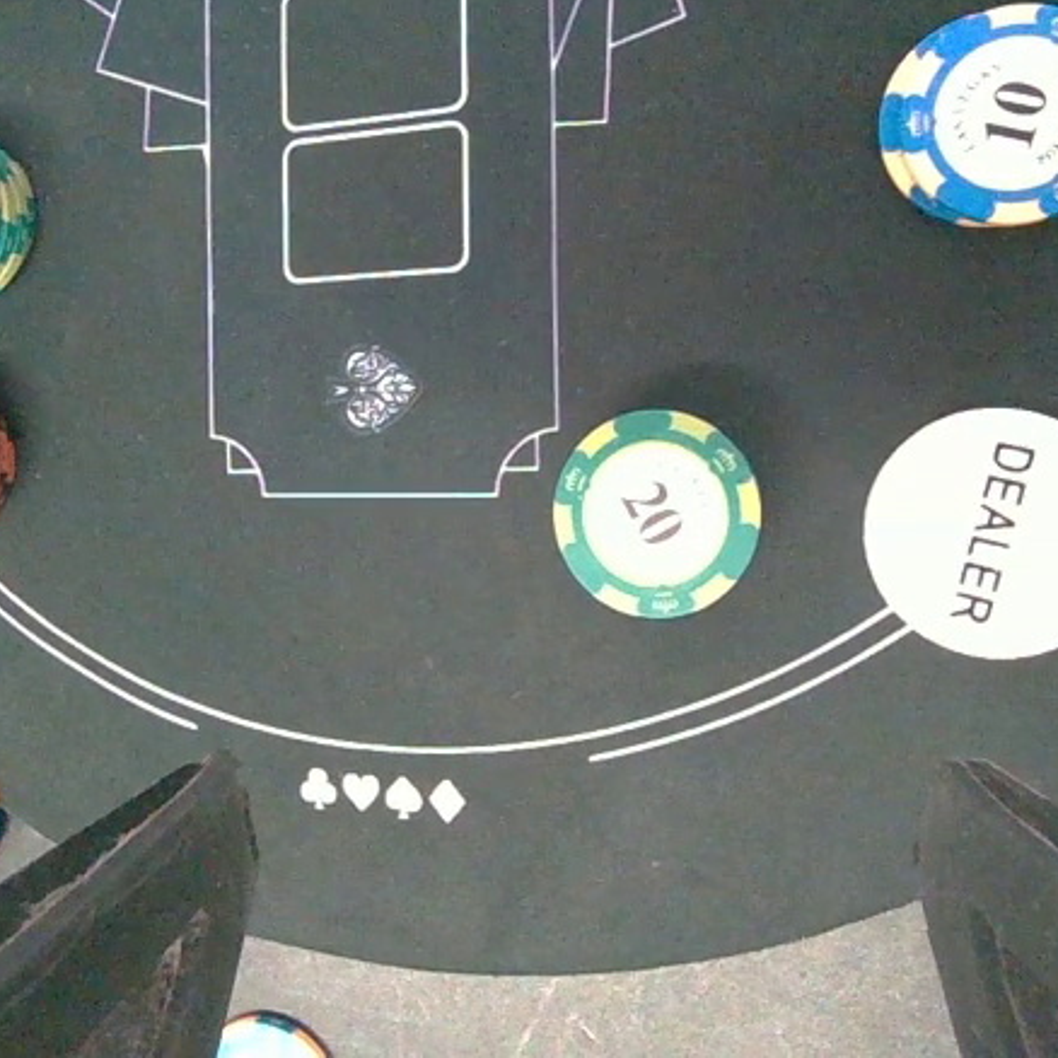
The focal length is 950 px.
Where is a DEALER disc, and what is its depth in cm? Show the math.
Location: (998, 535)
Edges: (1000, 409), (1000, 660)
Apparent size = 660 - 409 = 251 px
Real size ~ 4.7 cm
Depth = focal length * real size / apparent size = 950 * 4.7 / 251 = 17.8 cm
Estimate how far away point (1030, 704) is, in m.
0.179
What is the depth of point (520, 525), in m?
0.206
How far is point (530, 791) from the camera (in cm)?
20.7
